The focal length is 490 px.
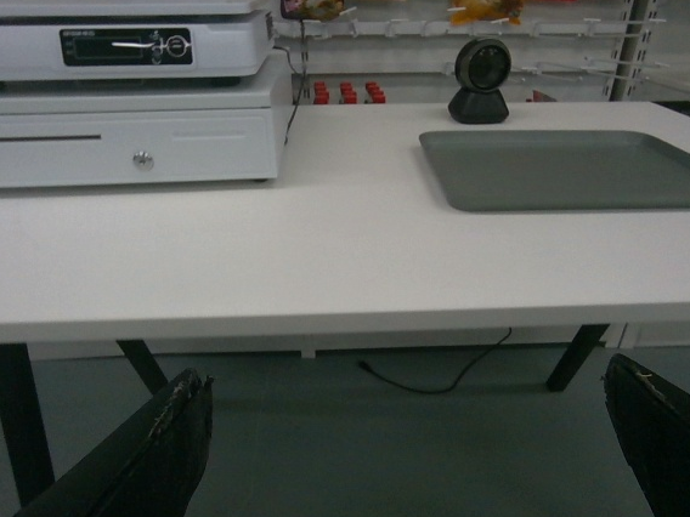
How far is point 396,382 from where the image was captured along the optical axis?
1354 mm

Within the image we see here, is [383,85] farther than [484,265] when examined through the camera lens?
Yes

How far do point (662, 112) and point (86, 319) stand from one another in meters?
1.034

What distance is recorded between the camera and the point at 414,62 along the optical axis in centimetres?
141.1

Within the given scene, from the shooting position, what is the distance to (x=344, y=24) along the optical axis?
4.413ft

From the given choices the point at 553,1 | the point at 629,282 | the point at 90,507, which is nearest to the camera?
the point at 90,507

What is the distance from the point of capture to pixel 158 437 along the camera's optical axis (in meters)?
0.080

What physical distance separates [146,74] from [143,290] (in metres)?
0.259

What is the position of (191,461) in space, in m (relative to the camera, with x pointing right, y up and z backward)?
(-0.029, -0.038, -0.092)

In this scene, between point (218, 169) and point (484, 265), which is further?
point (218, 169)

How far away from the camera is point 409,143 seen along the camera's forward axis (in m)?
0.766

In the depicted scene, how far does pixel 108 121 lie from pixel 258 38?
193mm

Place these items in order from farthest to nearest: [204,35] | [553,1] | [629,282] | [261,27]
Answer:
[553,1]
[261,27]
[204,35]
[629,282]

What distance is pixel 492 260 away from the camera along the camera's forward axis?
44.3cm

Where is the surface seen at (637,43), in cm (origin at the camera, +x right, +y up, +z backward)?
(84.5, 62.6, -140.2)

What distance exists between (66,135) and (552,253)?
0.533 m

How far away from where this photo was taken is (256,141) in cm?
57.1

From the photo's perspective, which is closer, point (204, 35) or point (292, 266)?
point (292, 266)

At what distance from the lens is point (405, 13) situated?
1.345 meters

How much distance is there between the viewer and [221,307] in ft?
1.270

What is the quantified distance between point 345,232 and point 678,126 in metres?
0.706

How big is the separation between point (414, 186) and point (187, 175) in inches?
10.70

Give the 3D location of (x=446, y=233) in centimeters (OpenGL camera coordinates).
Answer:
(10.2, 2.5, -49.2)
